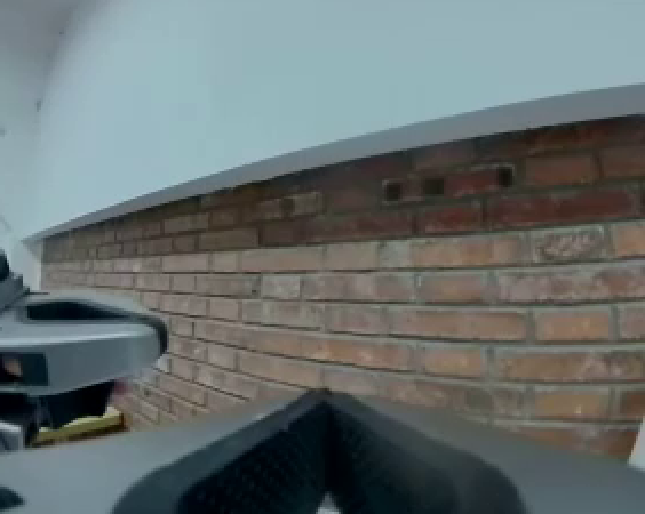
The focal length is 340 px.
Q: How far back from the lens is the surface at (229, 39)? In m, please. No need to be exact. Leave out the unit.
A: 0.68
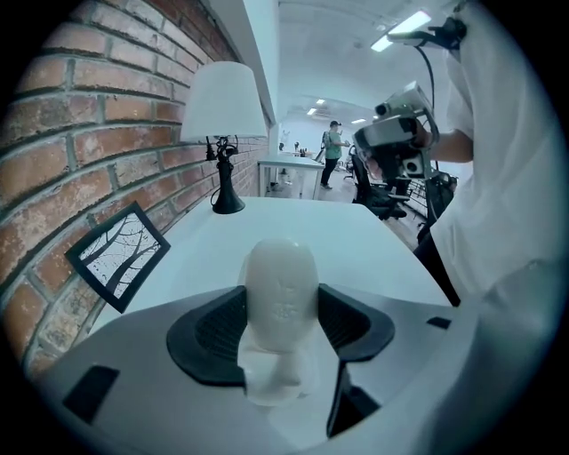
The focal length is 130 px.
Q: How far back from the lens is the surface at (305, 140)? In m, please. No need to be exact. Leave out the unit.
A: 4.98
